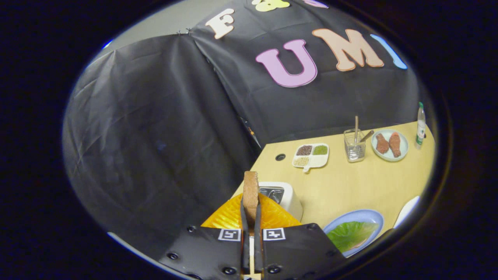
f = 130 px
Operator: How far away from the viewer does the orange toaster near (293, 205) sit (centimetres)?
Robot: Estimated at 26.0 centimetres.
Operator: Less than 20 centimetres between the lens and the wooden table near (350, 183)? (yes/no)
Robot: no
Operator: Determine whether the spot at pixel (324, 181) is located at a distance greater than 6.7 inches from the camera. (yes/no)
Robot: yes
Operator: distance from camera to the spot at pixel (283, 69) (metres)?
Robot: Estimated at 0.632 metres.
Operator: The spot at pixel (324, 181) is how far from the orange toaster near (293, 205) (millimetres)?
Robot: Approximately 236 millimetres.
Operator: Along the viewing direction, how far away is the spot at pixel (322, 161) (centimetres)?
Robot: I'd say 49.3 centimetres.
